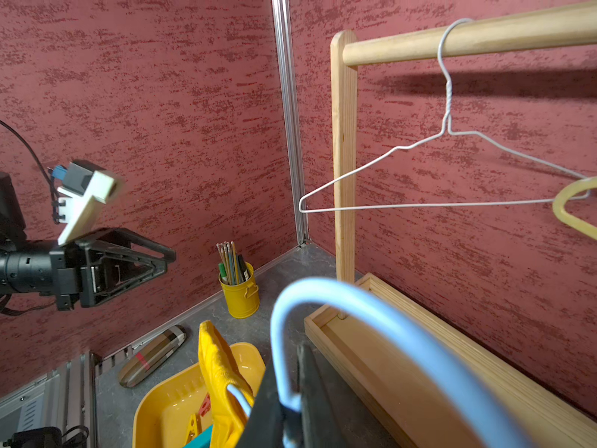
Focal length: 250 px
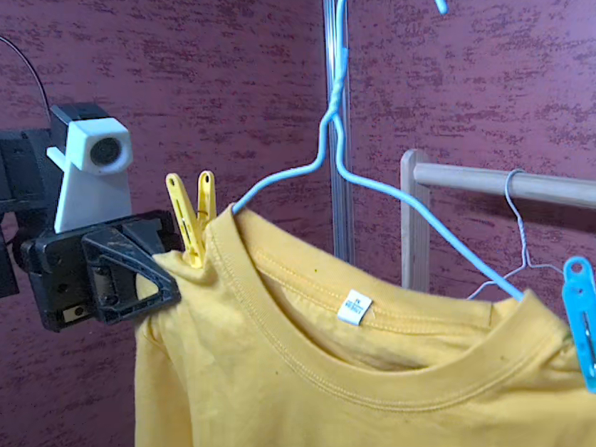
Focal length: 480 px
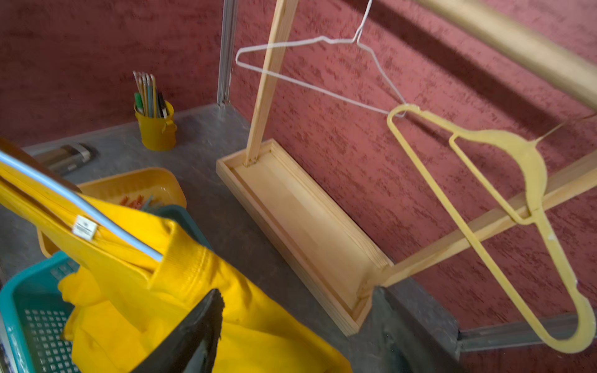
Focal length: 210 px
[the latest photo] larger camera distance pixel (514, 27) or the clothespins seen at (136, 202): clothespins seen at (136, 202)
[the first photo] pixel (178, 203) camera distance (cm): 66.7
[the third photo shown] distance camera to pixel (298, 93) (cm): 68.4
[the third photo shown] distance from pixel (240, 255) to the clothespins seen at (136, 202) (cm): 29.0
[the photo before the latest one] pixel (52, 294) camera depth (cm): 39.2
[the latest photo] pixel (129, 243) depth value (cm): 15.2
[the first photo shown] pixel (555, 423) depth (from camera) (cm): 44.4
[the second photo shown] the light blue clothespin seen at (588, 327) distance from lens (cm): 18.0
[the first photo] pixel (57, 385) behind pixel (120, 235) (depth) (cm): 25.9
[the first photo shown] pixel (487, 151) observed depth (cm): 43.1
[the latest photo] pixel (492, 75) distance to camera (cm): 38.8
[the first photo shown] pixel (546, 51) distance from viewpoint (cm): 33.8
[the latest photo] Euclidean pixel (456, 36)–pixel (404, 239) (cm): 49.3
